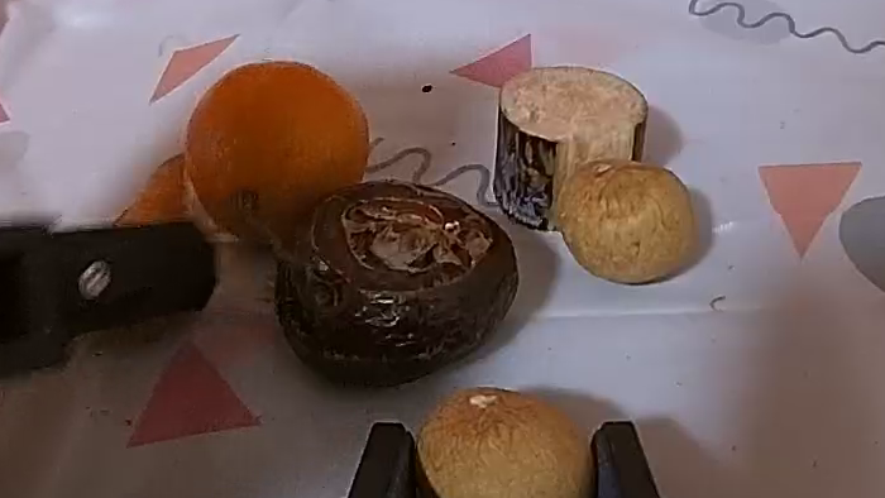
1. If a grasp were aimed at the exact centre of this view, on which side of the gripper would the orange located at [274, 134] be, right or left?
left
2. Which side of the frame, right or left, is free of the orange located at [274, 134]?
right
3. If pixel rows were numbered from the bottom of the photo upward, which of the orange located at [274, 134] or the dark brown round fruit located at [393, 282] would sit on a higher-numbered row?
the orange
